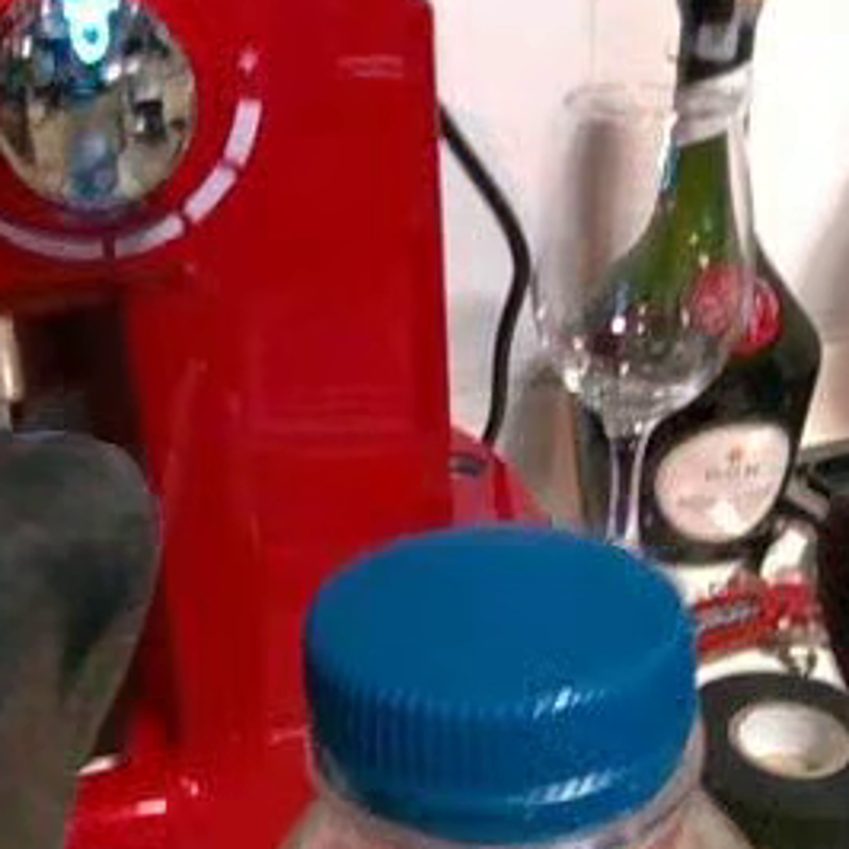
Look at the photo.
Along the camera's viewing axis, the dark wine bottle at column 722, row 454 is 49.1 centimetres out.
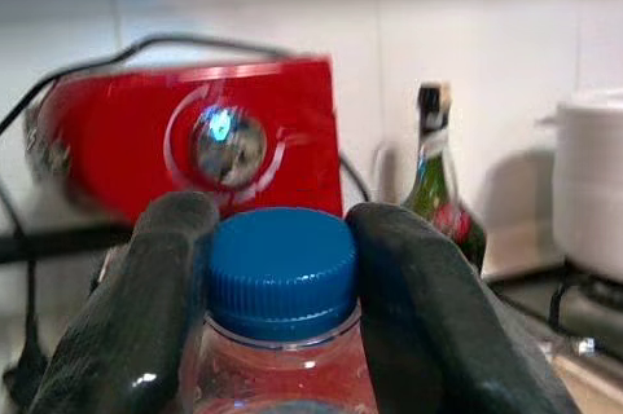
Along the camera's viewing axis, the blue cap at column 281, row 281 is 8.1 centimetres out.
